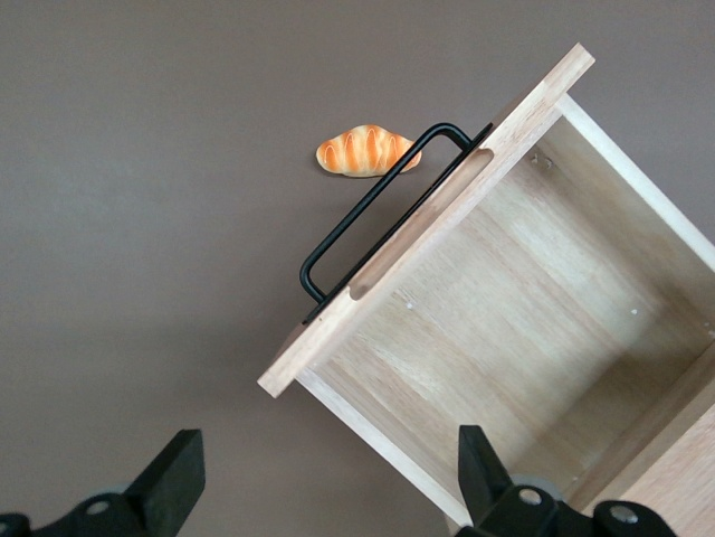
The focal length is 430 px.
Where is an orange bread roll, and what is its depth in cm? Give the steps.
Location: (365, 150)
Opposite edges: (364, 125), (364, 176)
Size in pixels = 176 - 125 = 51 px
True size ≈ 6.1 cm
Distance from the camera = focal length × true size / size in pixels = 430 × 6.1 / 51 = 51.4 cm
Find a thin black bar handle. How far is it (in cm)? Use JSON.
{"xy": [442, 129], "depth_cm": 34.8}
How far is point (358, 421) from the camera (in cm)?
30.1
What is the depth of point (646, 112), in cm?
55.7
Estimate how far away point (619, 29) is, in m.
0.547
